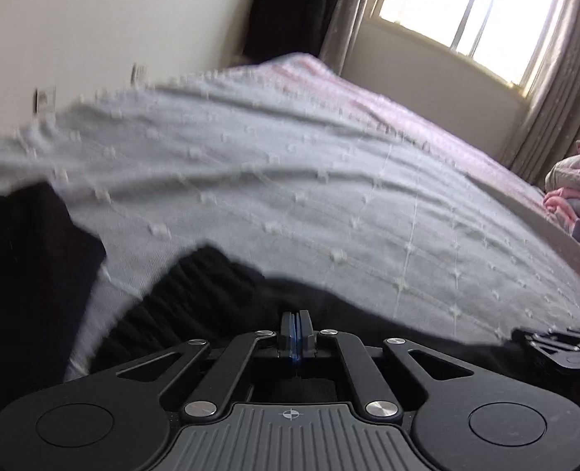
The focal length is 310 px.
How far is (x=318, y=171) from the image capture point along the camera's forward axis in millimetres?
409

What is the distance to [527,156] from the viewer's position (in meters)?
1.67

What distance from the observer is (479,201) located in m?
0.59

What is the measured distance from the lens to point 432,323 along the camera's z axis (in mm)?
261

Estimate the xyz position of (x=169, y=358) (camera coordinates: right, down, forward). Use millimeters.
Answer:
(-36, 36, 81)

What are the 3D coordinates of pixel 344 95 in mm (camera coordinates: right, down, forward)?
(184, -479, 965)

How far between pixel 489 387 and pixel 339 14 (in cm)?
215.0

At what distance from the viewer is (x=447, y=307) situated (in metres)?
0.28

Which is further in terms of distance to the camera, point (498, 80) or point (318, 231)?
point (498, 80)

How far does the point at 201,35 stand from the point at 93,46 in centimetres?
70.6

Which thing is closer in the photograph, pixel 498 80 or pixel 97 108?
pixel 97 108

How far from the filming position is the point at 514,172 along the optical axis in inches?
69.48

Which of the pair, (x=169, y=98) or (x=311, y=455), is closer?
(x=311, y=455)

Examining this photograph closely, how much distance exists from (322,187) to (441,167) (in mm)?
447

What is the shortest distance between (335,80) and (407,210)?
3.053 ft

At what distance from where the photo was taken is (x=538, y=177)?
1.67 meters

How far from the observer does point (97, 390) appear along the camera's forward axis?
0.188 ft

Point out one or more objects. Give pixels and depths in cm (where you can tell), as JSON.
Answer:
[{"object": "bright window", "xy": [470, 12]}, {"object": "pale wall", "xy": [85, 20], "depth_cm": 67.5}, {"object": "grey bedspread", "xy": [292, 190], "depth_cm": 35.6}, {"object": "black pants", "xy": [192, 289]}]
